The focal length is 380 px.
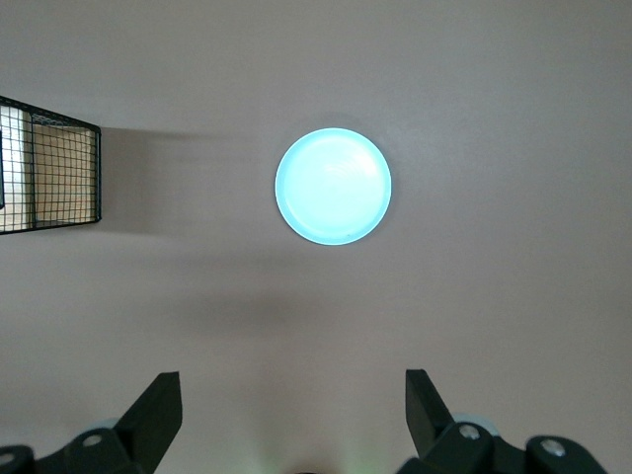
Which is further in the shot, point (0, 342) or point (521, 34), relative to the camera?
point (0, 342)

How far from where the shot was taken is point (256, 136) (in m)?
0.620

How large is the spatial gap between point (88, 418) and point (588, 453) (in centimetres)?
81.9

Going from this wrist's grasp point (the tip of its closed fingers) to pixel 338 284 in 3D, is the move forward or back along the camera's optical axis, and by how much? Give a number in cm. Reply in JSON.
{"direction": "forward", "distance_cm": 48.2}

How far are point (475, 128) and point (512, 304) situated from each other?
0.977ft

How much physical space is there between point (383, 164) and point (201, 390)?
0.504 meters

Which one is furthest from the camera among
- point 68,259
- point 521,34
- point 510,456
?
point 68,259

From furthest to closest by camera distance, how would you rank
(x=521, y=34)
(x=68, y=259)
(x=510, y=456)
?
(x=68, y=259)
(x=521, y=34)
(x=510, y=456)

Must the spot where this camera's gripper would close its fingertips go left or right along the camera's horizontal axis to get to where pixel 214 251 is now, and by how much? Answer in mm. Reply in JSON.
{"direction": "left", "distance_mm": 164}

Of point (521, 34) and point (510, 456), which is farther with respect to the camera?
point (521, 34)

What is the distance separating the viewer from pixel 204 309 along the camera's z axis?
2.162 feet

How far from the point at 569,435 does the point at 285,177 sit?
66.8 cm

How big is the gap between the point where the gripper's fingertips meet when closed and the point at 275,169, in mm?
497

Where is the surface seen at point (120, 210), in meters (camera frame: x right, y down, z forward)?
(-0.333, -0.047, 0.641)

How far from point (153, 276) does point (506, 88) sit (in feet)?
2.149

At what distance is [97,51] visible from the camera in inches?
23.98

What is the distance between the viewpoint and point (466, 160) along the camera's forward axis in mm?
612

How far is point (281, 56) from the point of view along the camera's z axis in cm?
60.2

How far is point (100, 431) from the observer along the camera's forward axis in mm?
108

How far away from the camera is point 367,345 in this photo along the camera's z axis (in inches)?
25.88

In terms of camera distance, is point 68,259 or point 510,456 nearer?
point 510,456

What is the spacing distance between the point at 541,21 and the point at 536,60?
0.058 meters

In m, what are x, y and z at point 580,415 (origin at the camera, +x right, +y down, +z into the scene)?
(0.457, 0.309, 0.661)

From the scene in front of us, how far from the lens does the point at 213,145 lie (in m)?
0.623

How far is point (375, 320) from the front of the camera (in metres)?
0.652

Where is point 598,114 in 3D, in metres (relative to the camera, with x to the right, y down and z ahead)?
(0.441, -0.196, 0.595)

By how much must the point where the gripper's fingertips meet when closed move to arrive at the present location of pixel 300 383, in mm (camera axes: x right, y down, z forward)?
(-21, 195, 507)
